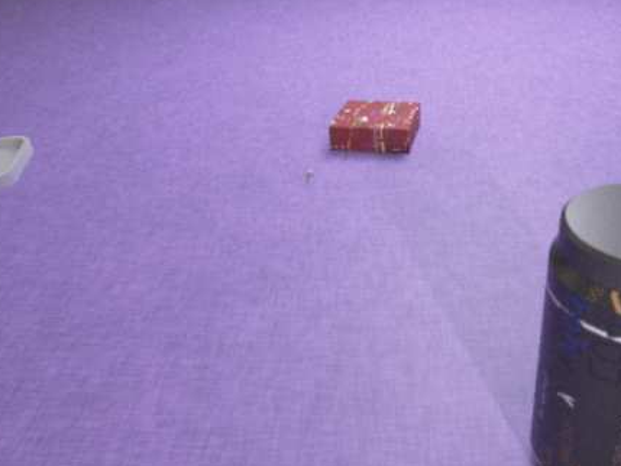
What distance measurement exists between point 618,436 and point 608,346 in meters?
0.045

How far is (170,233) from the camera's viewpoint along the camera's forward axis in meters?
0.545

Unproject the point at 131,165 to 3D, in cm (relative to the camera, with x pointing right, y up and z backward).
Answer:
(-18.2, 6.9, -66.7)

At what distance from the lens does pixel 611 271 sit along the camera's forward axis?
232 mm

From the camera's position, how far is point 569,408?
0.899 feet

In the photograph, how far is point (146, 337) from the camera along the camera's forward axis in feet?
1.425

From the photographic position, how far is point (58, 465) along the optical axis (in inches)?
13.96

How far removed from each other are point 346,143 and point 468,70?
28.0 cm

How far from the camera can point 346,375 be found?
15.22 inches

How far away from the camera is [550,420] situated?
0.950 ft

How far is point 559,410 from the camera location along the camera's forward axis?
28.1 centimetres

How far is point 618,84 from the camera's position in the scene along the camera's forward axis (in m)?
0.740

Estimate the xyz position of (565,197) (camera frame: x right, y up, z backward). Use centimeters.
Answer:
(21.5, 3.0, -53.4)

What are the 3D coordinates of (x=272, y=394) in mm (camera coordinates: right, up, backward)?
(-21, -92, -380)
